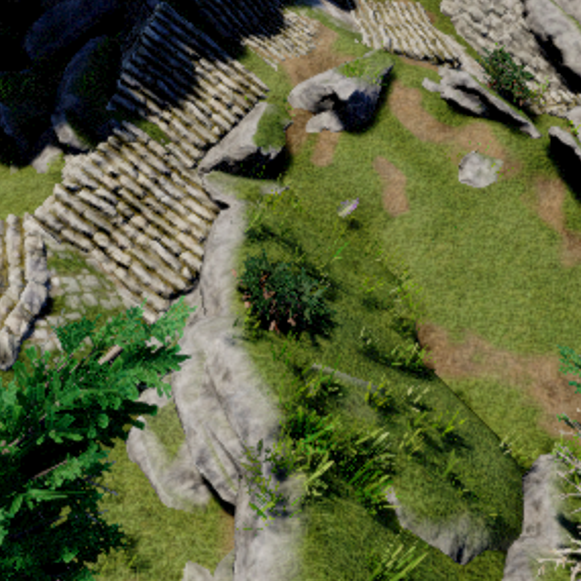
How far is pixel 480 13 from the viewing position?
24508 mm

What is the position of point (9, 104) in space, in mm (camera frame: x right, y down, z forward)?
(-7654, -5094, 17123)

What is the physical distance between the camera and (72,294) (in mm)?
13580

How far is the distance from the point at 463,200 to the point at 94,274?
10039 millimetres

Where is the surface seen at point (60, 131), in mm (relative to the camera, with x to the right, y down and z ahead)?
(-5760, -4030, 15855)

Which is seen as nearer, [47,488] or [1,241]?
[47,488]

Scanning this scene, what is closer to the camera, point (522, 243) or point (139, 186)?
point (139, 186)

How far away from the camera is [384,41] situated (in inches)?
828

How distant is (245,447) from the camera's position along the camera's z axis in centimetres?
995

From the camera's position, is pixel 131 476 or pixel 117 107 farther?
pixel 117 107

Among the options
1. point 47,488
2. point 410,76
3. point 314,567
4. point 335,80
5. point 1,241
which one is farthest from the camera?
point 410,76

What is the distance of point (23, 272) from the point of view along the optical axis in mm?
13285

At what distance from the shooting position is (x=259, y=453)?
32.6ft

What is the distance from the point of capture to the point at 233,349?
1149 centimetres

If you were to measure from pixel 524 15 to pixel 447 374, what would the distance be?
16.0 meters

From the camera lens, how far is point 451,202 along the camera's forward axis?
17.9m

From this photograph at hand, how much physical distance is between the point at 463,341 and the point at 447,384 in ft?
4.08

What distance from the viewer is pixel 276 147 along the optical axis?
55.3 ft

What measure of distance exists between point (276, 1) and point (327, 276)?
437 inches

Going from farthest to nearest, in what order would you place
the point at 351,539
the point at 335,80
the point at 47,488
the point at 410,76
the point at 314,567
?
the point at 410,76 > the point at 335,80 > the point at 351,539 > the point at 314,567 > the point at 47,488

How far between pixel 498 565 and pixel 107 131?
12.6m

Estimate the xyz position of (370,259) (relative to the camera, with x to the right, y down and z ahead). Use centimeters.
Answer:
(202, -88, 1669)

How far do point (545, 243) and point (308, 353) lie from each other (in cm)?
898
